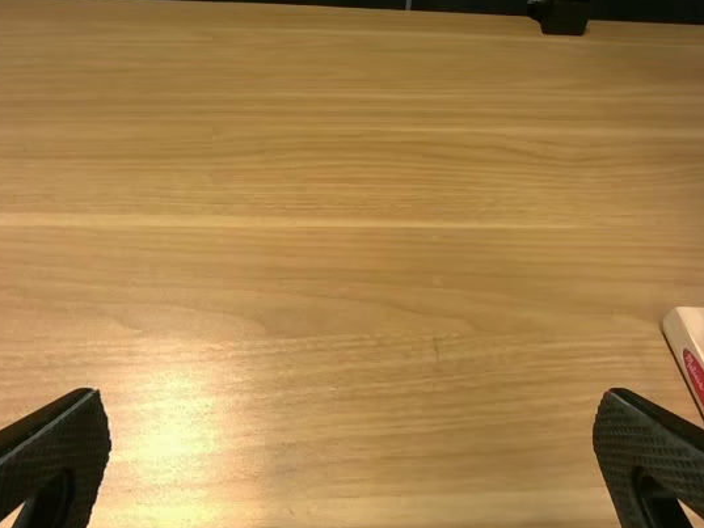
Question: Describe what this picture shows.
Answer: A mostly bare, light-brown wooden surface is seen between two dark gripper fingers, with part of a pale object with a red label at the right edge.

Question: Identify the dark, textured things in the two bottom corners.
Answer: They are the fingers of the gripper.

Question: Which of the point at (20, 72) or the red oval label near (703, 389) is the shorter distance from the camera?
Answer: red oval label near (703, 389)

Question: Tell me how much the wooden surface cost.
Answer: Can't tell from the photo.

